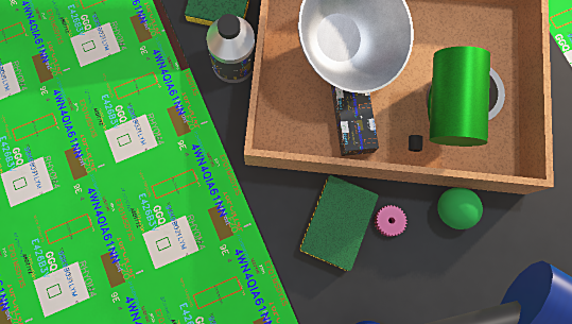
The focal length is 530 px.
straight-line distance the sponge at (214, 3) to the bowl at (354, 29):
21.6 cm
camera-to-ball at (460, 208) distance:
72.9 cm
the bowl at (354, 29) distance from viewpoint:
77.5 cm
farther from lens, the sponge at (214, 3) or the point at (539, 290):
the sponge at (214, 3)
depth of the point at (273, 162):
73.9 cm
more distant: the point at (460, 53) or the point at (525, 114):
the point at (525, 114)
